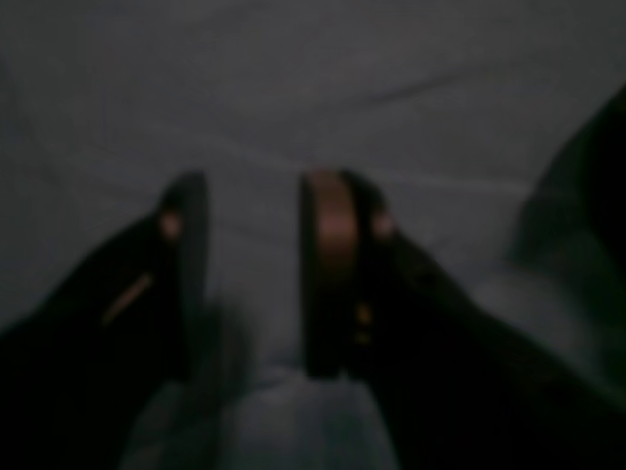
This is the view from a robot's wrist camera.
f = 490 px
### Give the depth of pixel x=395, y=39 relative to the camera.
14.8cm.

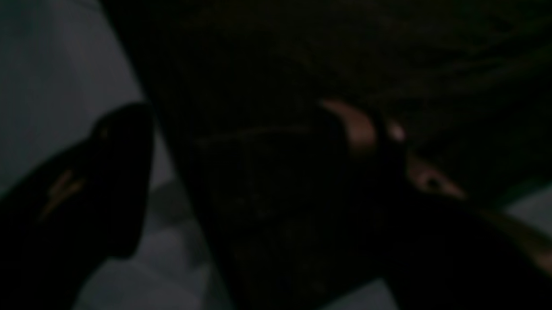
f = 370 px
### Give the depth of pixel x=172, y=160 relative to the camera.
22.6cm.

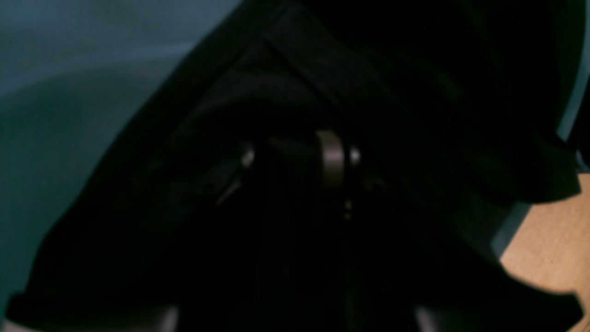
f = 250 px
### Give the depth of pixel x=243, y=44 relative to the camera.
13.0cm.

